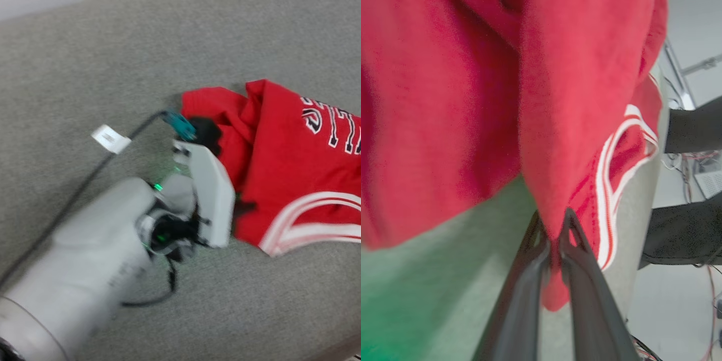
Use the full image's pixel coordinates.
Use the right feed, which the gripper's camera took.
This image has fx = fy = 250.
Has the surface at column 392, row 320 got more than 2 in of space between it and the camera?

yes

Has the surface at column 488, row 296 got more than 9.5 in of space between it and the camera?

no

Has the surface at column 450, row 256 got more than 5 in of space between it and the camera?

no

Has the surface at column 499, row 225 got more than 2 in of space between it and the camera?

yes

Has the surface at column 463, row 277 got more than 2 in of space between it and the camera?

yes

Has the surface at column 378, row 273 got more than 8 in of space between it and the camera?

no

